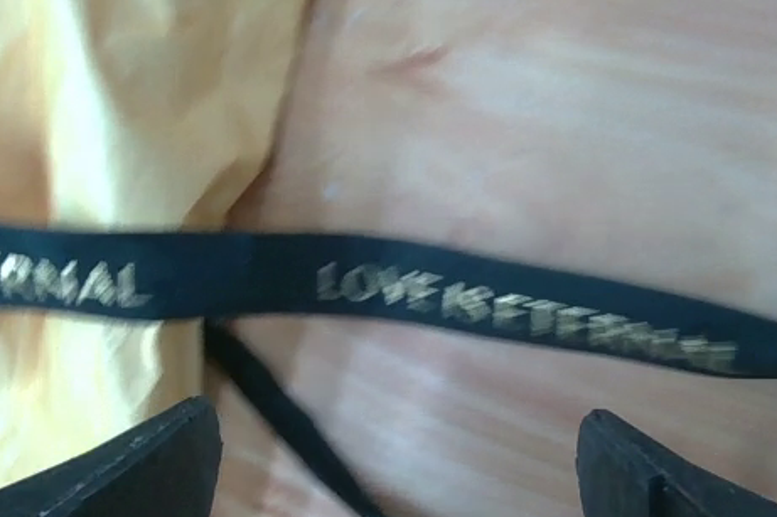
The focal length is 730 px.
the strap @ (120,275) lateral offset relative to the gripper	7.1 centimeters left
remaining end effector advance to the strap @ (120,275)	4.5 centimeters
